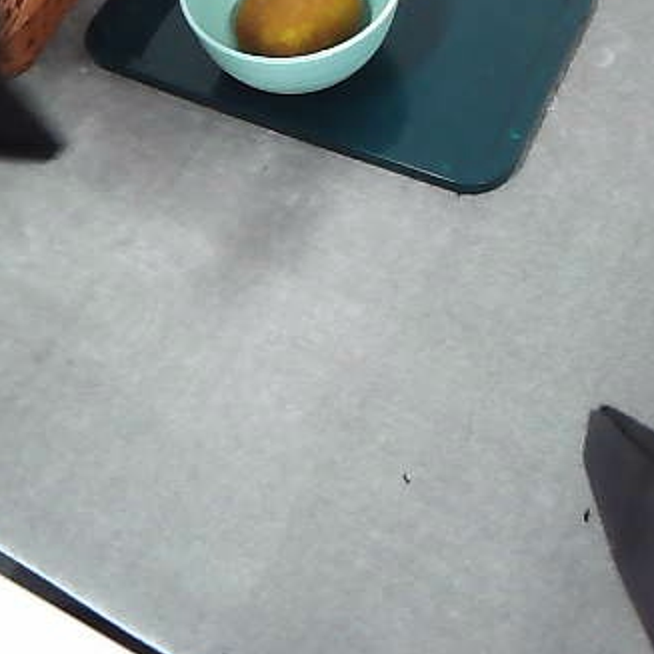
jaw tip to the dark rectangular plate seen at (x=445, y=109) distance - 389 millimetres
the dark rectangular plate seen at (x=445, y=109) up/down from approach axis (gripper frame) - 48 millimetres down
